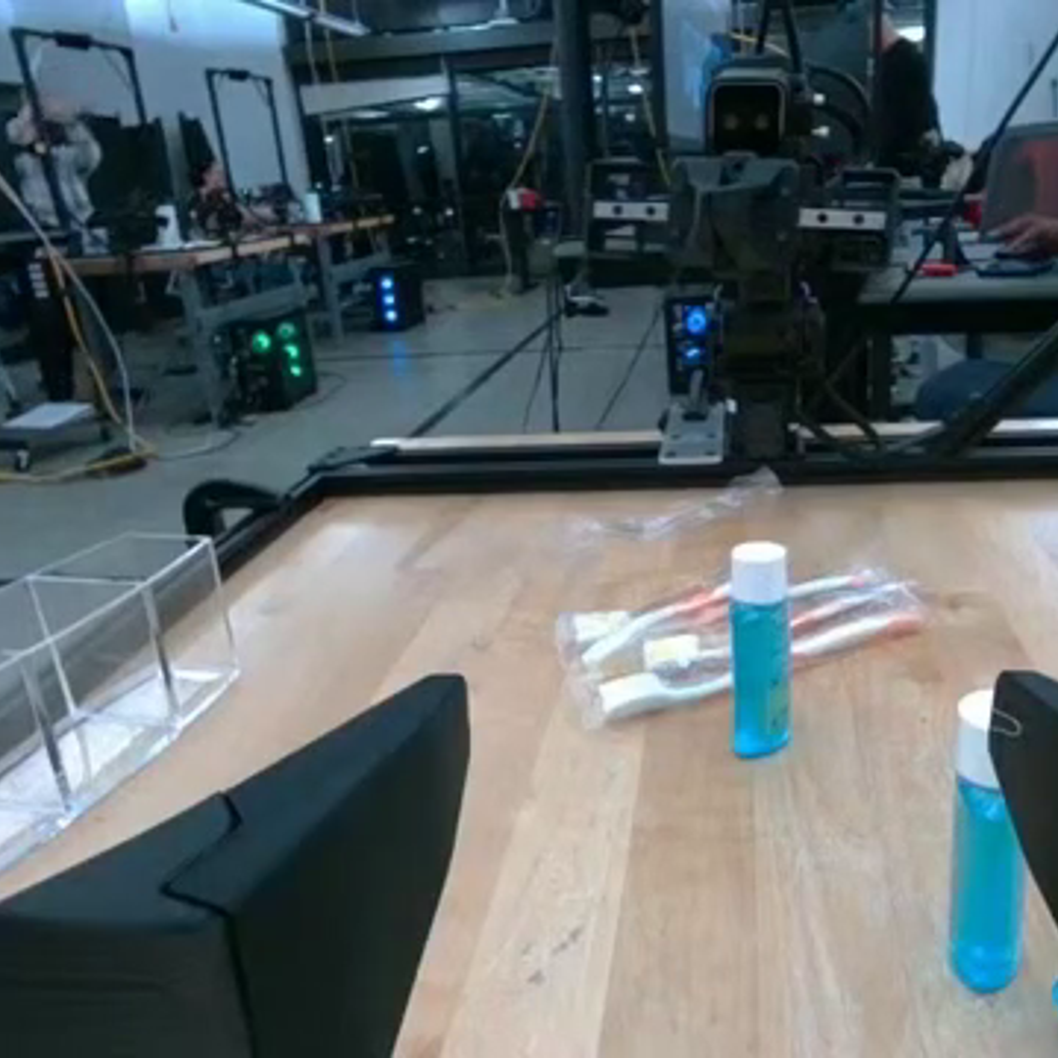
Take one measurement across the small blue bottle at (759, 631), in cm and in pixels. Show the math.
Real span ≈ 9.2 cm
Edges: (757, 544), (762, 756)
Span in pixels = √((762 - 757)² + (756 - 544)²) = 212 px
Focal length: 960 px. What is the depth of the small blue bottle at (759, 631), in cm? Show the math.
Distance = focal length · real span / span in pixels = 960 · 9.2 / 212 = 41.7 cm
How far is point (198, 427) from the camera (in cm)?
416.2
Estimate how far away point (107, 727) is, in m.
0.46
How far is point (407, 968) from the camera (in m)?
0.09
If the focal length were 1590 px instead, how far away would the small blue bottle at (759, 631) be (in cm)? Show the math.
Distance = focal length · real span / span in pixels = 1590 · 9.2 / 212 = 69.0 cm
